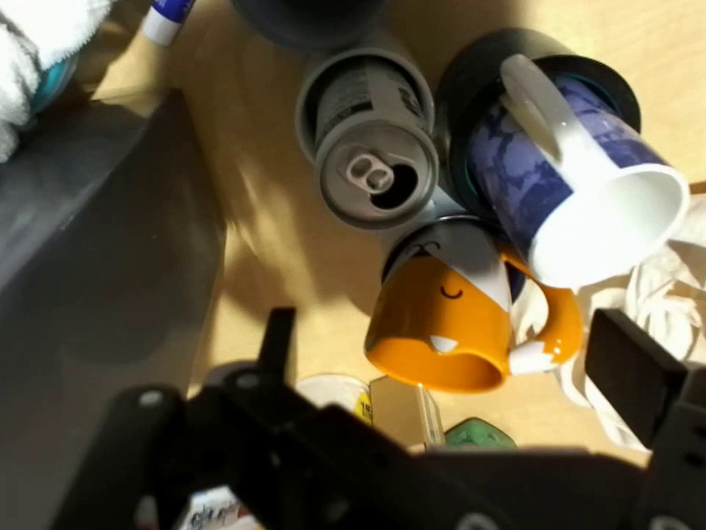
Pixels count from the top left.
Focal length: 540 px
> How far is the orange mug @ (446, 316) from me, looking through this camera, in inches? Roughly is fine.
12in
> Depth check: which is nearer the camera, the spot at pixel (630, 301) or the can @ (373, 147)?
the can @ (373, 147)
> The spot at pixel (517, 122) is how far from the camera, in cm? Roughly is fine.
27cm
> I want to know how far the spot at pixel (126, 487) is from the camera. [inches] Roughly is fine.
3in
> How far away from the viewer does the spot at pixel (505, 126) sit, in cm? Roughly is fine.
28cm
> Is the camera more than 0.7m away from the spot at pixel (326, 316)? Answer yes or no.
no
